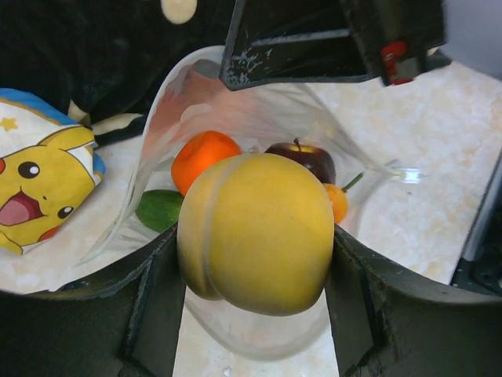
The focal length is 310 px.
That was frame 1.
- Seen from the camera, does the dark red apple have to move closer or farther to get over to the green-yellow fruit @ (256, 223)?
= closer
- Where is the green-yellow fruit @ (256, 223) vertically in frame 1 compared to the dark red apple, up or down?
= down
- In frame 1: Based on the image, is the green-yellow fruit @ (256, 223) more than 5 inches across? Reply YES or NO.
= NO
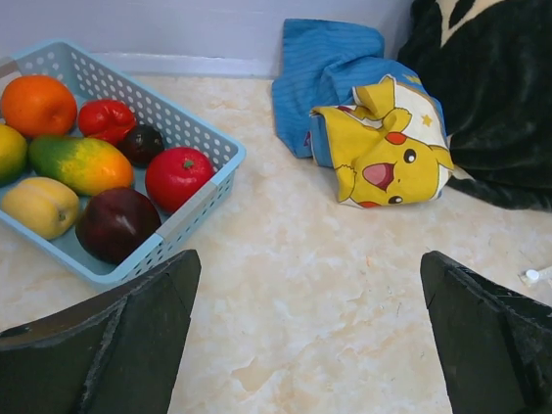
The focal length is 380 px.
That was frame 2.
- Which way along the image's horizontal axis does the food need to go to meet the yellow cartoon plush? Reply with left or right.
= right
